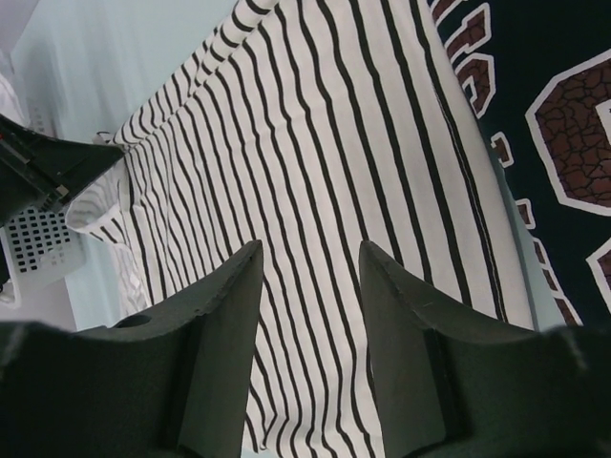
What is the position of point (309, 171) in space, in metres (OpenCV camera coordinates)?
(0.007, -0.051, 0.282)

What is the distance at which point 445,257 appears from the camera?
0.224m

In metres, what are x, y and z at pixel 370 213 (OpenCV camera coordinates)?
(0.047, -0.018, 0.254)

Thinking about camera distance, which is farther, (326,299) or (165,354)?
(326,299)

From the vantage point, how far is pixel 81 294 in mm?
643

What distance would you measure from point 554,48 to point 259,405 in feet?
1.158

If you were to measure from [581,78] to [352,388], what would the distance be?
0.763 ft

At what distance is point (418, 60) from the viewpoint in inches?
8.13

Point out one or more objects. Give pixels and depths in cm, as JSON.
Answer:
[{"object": "jersey", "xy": [554, 95], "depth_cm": 14.4}]

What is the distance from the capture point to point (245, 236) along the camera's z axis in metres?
0.343

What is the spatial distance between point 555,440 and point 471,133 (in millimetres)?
190

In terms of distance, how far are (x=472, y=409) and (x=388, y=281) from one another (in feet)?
0.170

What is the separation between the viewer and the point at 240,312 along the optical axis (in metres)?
0.106

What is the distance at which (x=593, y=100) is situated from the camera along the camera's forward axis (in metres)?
0.135

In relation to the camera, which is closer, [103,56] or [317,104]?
[317,104]

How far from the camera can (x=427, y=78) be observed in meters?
0.206

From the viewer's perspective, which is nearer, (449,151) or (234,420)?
(234,420)

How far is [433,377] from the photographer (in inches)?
2.51
